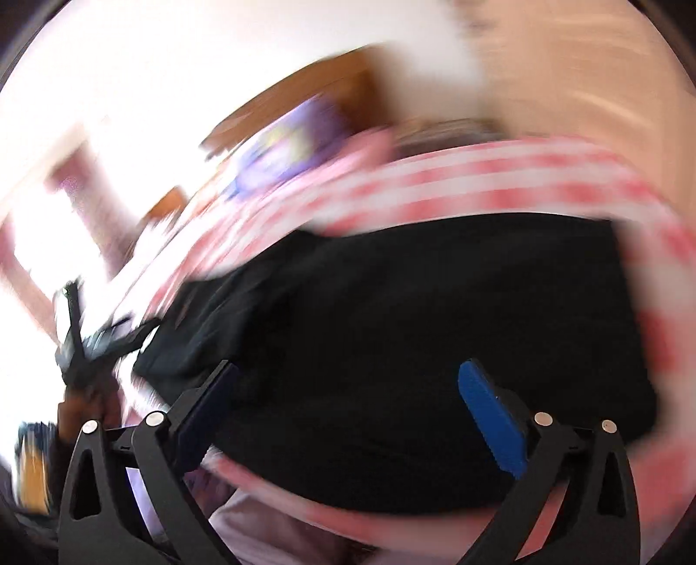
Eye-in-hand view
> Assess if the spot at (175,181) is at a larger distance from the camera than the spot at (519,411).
Yes
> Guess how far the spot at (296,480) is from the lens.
Seen from the camera, the spot at (296,480) lies at a depth of 6.6 inches.
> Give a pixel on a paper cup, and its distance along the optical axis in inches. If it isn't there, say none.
none
